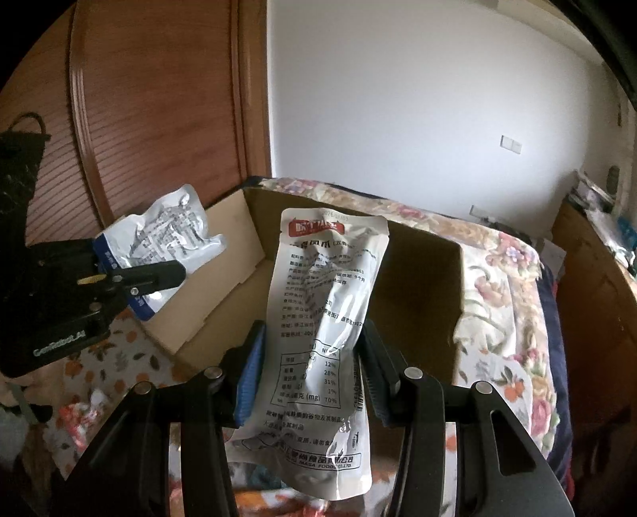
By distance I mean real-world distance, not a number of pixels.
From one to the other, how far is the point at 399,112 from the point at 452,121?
15.47 inches

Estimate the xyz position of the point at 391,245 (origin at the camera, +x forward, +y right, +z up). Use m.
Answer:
(0.282, 0.096, 0.022)

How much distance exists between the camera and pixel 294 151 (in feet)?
6.62

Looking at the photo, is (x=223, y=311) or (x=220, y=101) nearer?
(x=223, y=311)

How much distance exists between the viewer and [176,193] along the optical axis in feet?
0.49

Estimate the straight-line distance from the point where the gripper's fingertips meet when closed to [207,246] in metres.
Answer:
0.09

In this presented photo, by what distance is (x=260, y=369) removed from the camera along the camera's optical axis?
0.313 ft

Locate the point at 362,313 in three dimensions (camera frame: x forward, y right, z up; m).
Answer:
(0.111, 0.024, -0.023)

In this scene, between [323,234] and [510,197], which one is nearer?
[323,234]

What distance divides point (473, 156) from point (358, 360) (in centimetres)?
186.6

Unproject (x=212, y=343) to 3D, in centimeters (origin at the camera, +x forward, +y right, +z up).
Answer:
(27.9, -12.5, -10.0)

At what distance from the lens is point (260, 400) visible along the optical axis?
89 mm

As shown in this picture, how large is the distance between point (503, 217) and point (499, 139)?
2.008 ft

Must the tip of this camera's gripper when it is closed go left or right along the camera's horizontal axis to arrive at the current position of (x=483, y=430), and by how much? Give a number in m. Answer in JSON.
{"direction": "right", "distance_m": 0.047}

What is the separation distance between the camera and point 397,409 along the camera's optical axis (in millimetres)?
65

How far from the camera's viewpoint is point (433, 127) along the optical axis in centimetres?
137.5

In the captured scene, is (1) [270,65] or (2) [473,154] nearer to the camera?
(2) [473,154]

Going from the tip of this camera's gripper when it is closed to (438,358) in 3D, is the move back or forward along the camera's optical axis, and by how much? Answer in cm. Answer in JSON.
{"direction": "forward", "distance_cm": 4.6}

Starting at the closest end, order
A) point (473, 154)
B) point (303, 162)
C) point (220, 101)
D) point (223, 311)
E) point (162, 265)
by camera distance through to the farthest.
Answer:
1. point (162, 265)
2. point (223, 311)
3. point (220, 101)
4. point (473, 154)
5. point (303, 162)

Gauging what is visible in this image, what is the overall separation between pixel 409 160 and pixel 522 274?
1203mm

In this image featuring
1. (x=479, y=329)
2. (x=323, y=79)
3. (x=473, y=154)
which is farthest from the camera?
(x=323, y=79)

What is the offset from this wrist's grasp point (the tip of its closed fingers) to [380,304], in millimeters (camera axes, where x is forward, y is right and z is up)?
(199, 95, -21)

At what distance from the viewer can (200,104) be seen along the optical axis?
73.4 cm

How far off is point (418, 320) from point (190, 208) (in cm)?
29.3

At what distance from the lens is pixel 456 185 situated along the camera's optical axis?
1.54 metres

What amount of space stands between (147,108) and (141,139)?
11.1 centimetres

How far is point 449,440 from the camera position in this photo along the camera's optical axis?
0.18 meters
